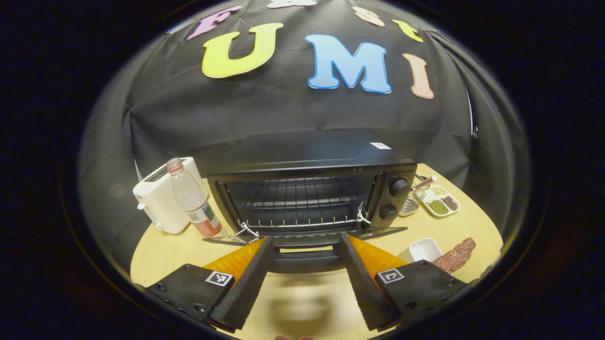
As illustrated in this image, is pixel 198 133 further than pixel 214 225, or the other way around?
pixel 198 133

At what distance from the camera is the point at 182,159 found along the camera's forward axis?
0.374 m

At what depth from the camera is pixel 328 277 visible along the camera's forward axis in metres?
0.203

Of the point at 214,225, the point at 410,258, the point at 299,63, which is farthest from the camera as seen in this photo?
the point at 299,63

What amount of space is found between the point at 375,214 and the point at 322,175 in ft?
0.461

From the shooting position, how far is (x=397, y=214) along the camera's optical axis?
24.2 cm

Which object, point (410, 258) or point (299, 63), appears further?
point (299, 63)

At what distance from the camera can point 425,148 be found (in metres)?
0.582

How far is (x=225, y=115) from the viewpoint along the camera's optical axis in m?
0.454

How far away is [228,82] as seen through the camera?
0.388 m

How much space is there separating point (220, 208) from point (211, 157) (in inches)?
15.94

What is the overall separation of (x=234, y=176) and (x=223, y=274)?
159 millimetres

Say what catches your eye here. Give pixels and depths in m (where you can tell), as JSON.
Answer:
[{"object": "small white dish", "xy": [424, 247]}, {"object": "white toaster", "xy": [158, 200]}, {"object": "black electric oven", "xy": [312, 165], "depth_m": 0.205}, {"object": "door handle", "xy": [307, 260], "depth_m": 0.124}, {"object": "plastic bottle", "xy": [194, 203], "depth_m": 0.225}, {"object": "wire rack", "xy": [298, 200]}]

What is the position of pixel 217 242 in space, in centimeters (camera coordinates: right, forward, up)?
(-19.9, 27.7, -18.1)

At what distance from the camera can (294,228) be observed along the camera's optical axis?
29.8 centimetres

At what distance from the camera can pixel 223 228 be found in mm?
302

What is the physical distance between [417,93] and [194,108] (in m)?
0.946

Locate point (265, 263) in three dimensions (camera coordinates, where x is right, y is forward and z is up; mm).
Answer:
(-33, 107, -89)
